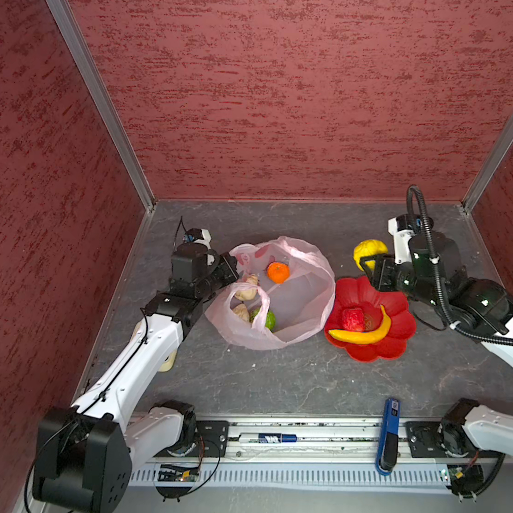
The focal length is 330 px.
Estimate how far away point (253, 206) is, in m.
1.23
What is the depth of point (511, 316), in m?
0.46
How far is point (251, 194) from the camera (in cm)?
125.5
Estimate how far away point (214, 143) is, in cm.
107.3
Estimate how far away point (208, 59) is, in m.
0.87
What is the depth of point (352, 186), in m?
1.22
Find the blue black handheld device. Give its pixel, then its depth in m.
(391, 433), 0.734 m
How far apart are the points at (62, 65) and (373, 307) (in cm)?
101.7
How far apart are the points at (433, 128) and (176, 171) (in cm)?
86.4
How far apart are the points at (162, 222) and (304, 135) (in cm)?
57.8
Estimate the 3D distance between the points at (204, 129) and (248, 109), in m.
0.16
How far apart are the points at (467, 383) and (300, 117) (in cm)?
85.2
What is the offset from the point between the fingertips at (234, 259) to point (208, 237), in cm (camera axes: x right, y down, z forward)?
-4.6, -5.6, -7.3
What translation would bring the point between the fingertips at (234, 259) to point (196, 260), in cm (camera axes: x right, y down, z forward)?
-3.1, -1.5, -21.5
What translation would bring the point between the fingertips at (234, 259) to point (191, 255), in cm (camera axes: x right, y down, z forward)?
-3.9, -2.5, -22.3
